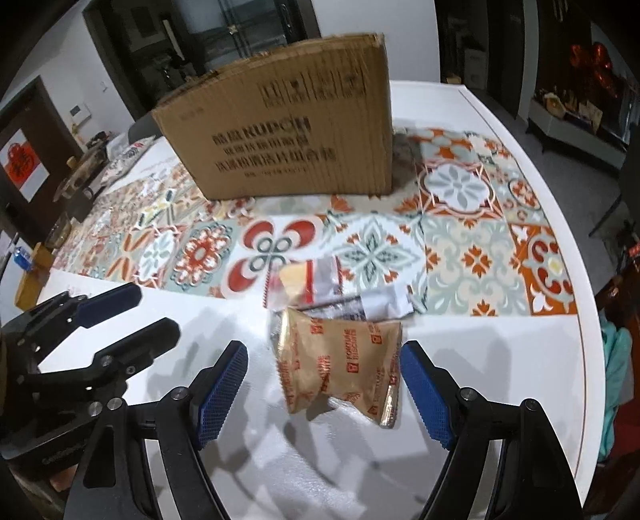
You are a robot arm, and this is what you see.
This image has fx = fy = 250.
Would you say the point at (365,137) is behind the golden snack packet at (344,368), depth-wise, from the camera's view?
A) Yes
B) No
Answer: A
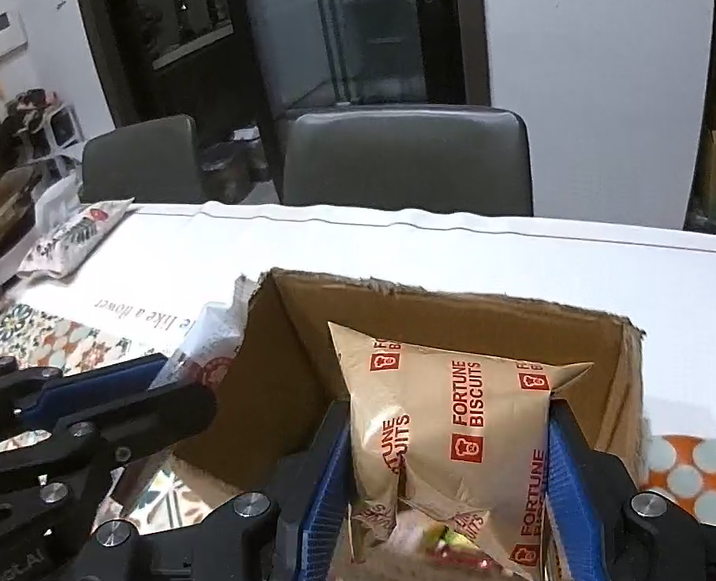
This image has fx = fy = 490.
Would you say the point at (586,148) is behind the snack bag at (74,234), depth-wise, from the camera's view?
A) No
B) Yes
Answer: B
